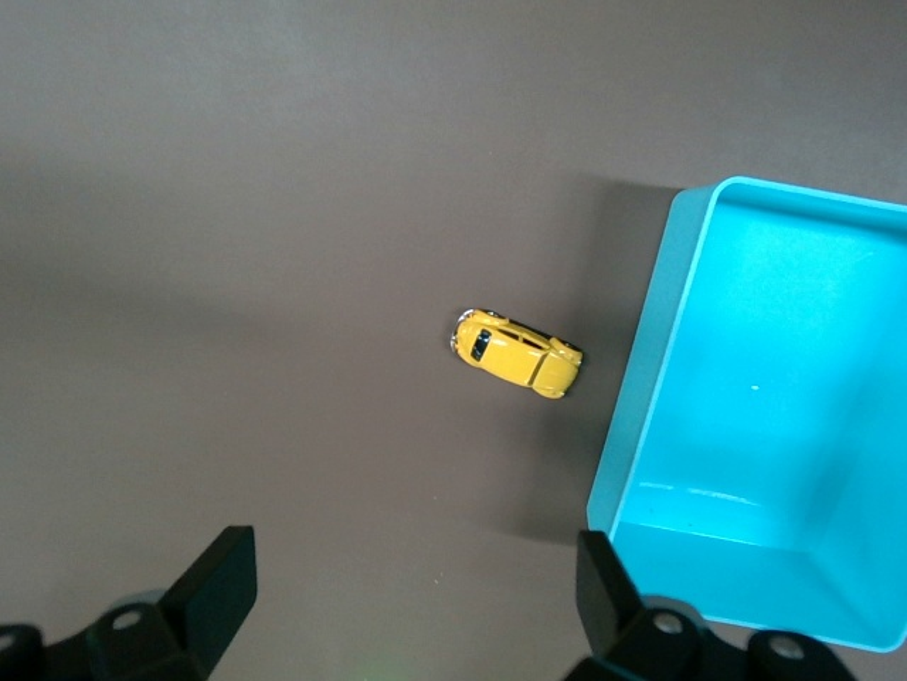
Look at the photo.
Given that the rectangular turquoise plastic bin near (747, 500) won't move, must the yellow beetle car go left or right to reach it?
Right
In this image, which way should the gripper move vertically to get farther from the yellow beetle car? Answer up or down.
Down
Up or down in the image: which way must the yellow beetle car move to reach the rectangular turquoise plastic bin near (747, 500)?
Down
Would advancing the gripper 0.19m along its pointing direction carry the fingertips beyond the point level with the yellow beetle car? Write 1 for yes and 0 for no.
0
